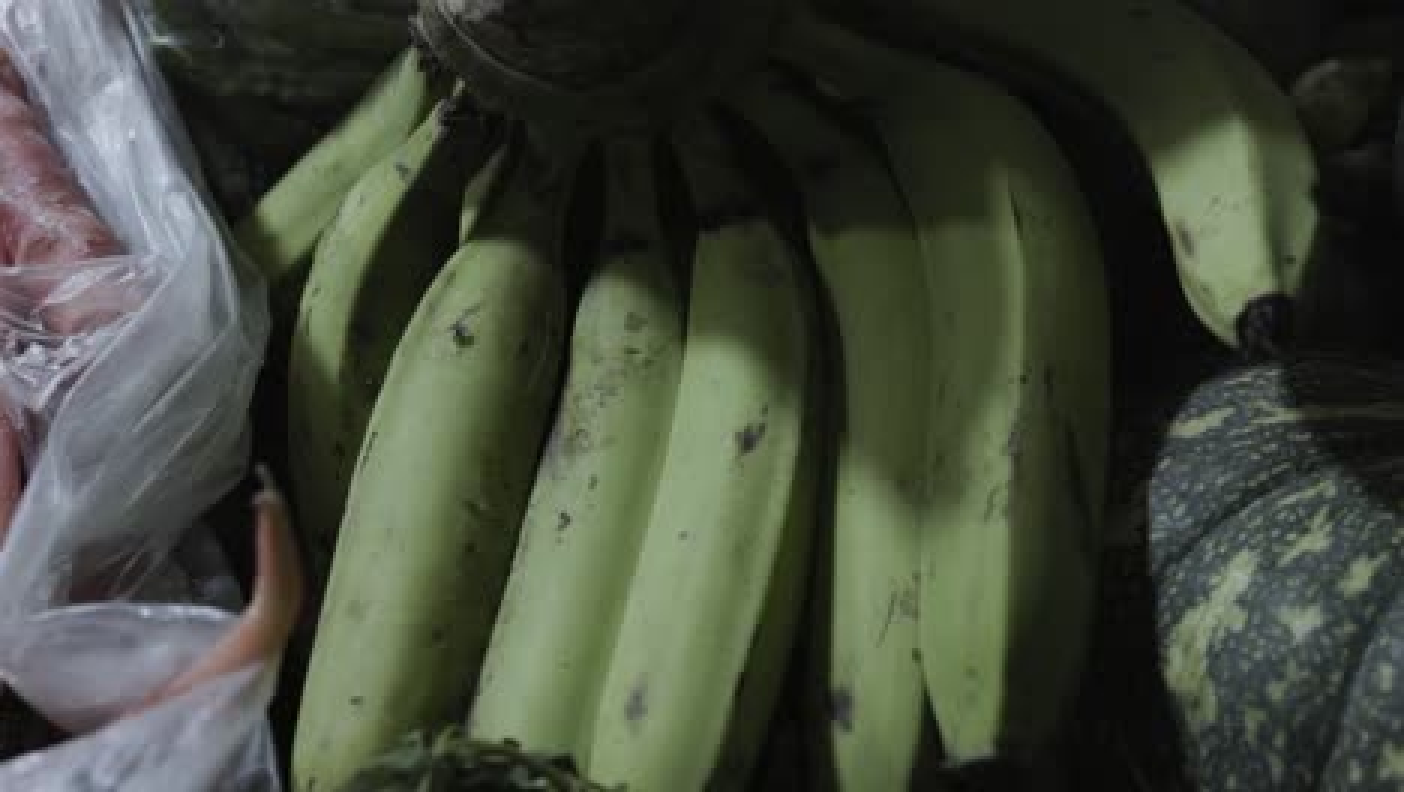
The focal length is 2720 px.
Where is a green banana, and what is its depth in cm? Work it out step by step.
Location: (997, 391)
Edge pixels: (961, 73), (1039, 751)
Apparent size = √((1039 − 961)² + (751 − 73)²) = 682 px
Physical size ≈ 17.5 cm
Distance from the camera = focal length × physical size / apparent size = 2720 × 17.5 / 682 = 69.8 cm
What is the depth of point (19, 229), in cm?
81.9
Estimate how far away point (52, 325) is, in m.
0.792
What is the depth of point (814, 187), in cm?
76.4
